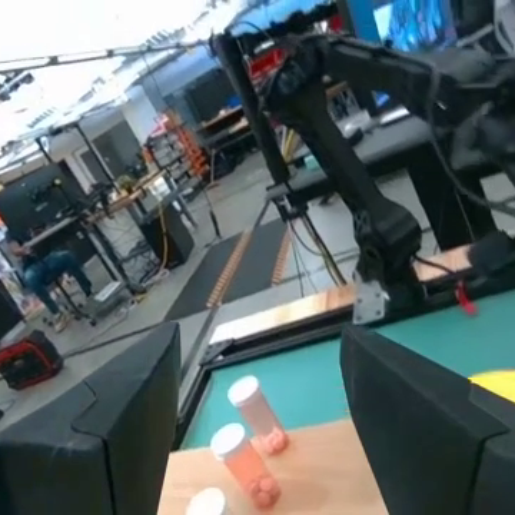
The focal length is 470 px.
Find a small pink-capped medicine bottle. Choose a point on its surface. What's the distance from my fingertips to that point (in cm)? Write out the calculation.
Where the fingertips would meet: pixel (263, 343), depth ~ 11.0 cm
Small pink-capped medicine bottle: pixel (246, 395), depth ~ 35.6 cm
Forward = object depth - fingertip depth = 35.6 - 11.0 = 24.6 cm
Right of the fingertips ~ 1.0 cm
Down from the fingertips ~ 8.4 cm
Total distance = sqrt(forward**2 + right**2 + down**2) = sqrt(24.6**2 + 1.0**2 + 8.4**2) = 26.0 cm
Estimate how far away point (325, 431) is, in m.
0.37
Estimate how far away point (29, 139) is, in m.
4.90
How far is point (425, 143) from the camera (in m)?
0.99
